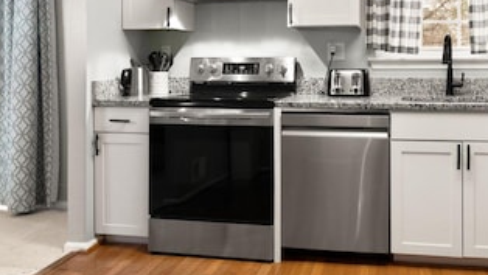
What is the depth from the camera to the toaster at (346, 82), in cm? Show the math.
Edge pixels: (327, 83), (369, 83)
Physical size across the line of sight ≈ 28.9 cm
Apparent size = 369 - 327 = 42 px
Focal length ≈ 500 px
Distance = focal length · physical size / apparent size = 500 · 28.9 / 42 = 344.0 cm
